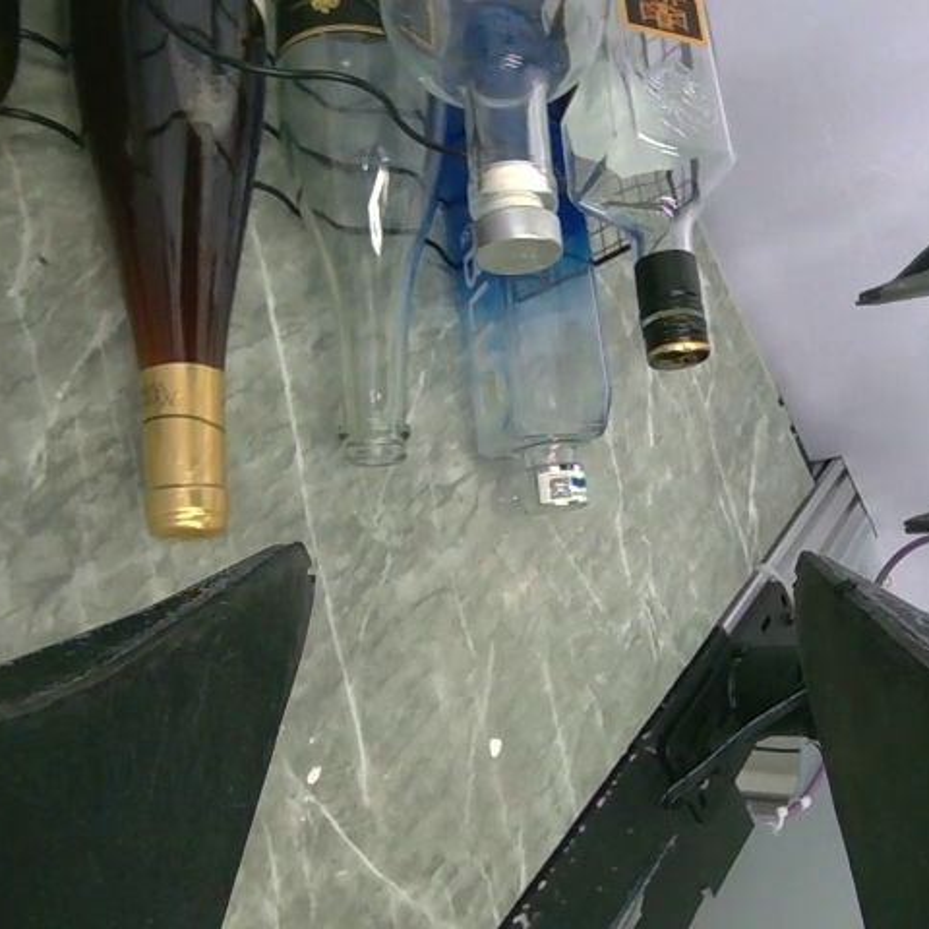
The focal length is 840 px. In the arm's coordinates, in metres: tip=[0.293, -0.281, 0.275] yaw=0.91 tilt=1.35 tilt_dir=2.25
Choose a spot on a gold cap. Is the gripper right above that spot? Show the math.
Gold cap: pixel (184, 388)
Going straight down, the gripper lands at: (87, 678)
Gap right in the image: about -0.007 m (measured in the arm's xy plane; from this camera angle, the point appears right of the landing spot)
Gap up in the image: about 0.098 m
Image right, in the arm's axes = (cos(yaw), sin(yaw)) = (cos(0.91), sin(0.91)) = (0.614, 0.790)
Image up, in the arm's axes = (-sin(yaw), cos(yaw)) = (-0.790, 0.614)
Move = gap right * image right + gap up * image up = -0.007 * (0.614, 0.790) + 0.098 * (-0.790, 0.614) = (-0.082, 0.055) m
New position = tip + move = (0.293, -0.281) + (-0.082, 0.055) = (0.211, -0.226) m
Length of the move = sqrt((-0.082)^2 + 0.055^2) = 0.099 m
Lined up (within 0.02 m)? 0.099 >= 0.02, so no
